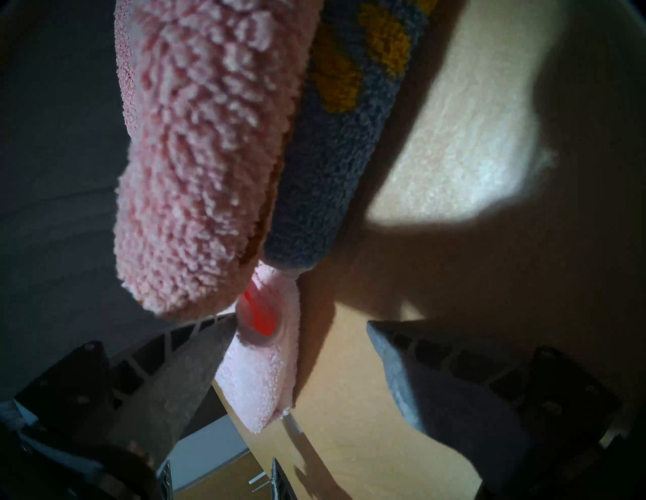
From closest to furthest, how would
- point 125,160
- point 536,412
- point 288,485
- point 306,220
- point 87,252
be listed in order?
1. point 536,412
2. point 306,220
3. point 288,485
4. point 125,160
5. point 87,252

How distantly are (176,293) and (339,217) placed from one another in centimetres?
5.8

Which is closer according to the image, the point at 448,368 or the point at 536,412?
the point at 536,412

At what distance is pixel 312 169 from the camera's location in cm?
7.2

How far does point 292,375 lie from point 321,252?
11.2 cm

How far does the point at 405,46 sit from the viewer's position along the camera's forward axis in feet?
0.182

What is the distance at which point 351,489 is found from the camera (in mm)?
171

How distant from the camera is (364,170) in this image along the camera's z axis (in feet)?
0.293

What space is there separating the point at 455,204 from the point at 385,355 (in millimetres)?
56

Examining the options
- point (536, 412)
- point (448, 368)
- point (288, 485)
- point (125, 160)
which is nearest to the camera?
point (536, 412)

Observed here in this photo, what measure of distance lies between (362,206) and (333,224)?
0.046ft

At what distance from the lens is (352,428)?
14.3cm

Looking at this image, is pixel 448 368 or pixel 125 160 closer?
pixel 448 368

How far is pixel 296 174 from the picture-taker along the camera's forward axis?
72mm

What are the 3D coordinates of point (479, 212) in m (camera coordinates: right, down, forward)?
(0.045, -0.010, 0.065)

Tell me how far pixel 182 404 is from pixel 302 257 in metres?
0.063

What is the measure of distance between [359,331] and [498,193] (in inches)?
3.22

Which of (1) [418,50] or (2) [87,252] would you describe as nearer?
(1) [418,50]

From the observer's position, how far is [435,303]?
82mm

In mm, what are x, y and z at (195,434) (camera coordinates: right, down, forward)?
(-615, 930, 1063)

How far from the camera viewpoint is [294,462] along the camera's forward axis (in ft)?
0.848

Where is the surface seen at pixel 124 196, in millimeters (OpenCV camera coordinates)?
(-42, -11, 48)

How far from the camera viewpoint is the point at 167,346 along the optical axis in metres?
0.070
